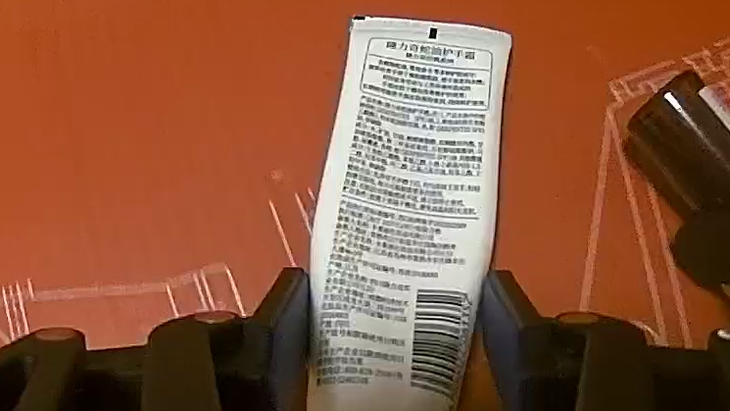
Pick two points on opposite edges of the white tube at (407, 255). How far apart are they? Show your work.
Physical size ≈ 3.9 cm
Edges: (311, 247), (487, 263)
Size in the image = sqrt((487 - 311)^2 + (263 - 247)^2) = 177 px
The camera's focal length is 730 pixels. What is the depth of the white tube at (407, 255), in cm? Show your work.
Depth = focal length * physical size / size in the image = 730 * 3.9 / 177 = 16.1 cm
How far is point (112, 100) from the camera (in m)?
0.193
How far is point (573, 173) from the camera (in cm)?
19.3
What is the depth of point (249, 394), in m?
0.100
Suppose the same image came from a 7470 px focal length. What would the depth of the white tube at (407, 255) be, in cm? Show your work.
Depth = focal length * physical size / size in the image = 7470 * 3.9 / 177 = 164.6 cm
